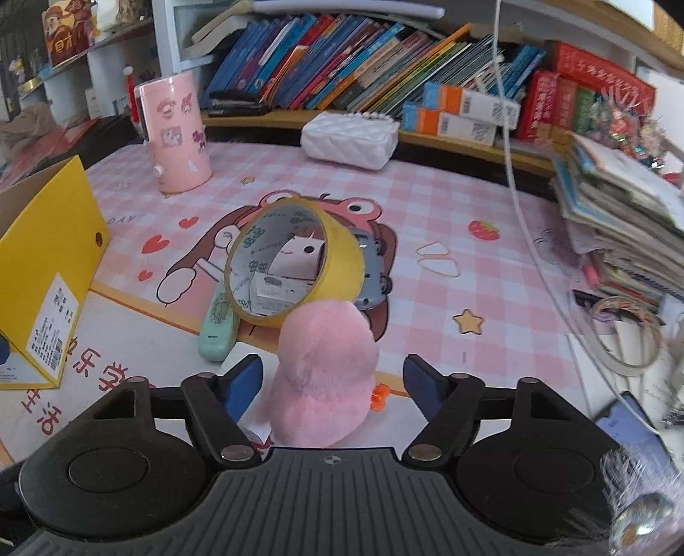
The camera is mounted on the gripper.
Question: Which one's further back, the point at (584, 371) or the point at (562, 288)?
Answer: the point at (562, 288)

Question: Please compare the point at (411, 433) and the point at (68, 298) and say which is nearer to the camera.
Answer: the point at (411, 433)

Question: What's the distance from my viewpoint to the point at (156, 152)? Roughly is fine. Write numbers in words.
Answer: three hundred forty-nine millimetres

Question: What depth does the camera see the point at (107, 238) at? Roughly is fine. Write numbers in words.
Answer: three hundred eighteen millimetres

